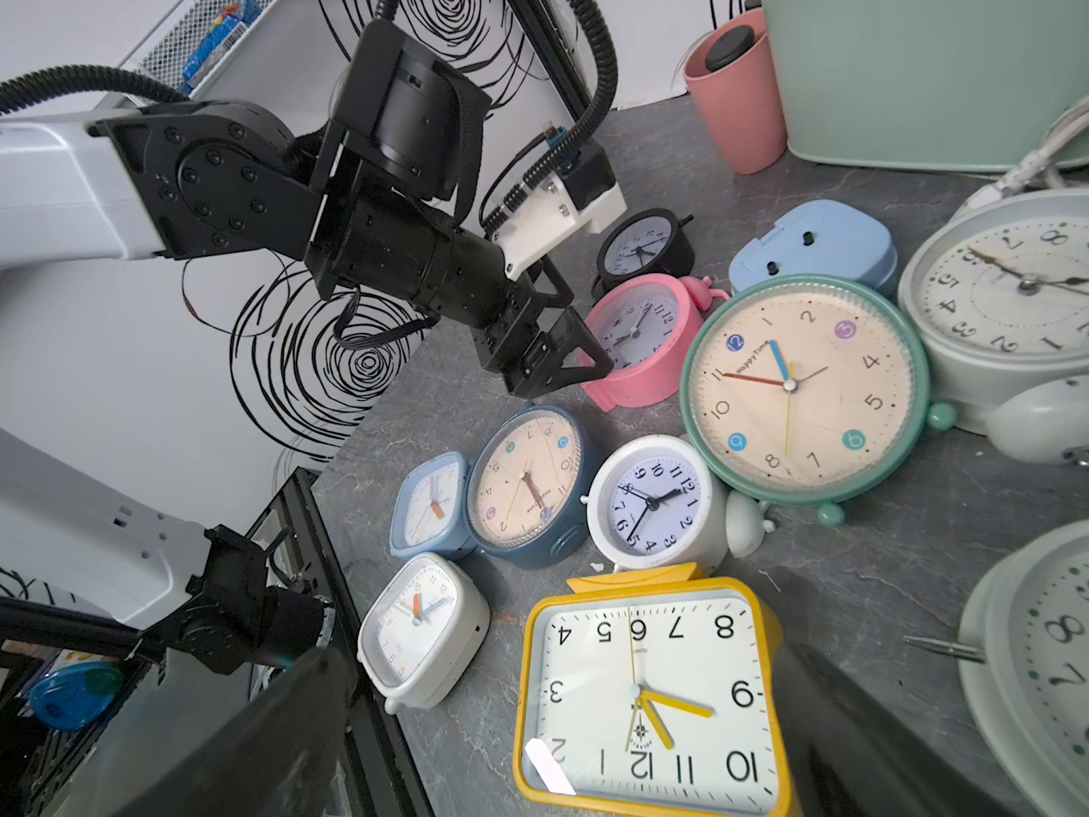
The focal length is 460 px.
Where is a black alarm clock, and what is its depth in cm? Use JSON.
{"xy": [647, 245], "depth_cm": 43.6}
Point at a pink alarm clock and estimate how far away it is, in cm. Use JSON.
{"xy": [647, 318], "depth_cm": 38.8}
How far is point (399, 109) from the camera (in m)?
0.228
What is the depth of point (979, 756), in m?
0.187
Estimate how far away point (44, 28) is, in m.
0.448
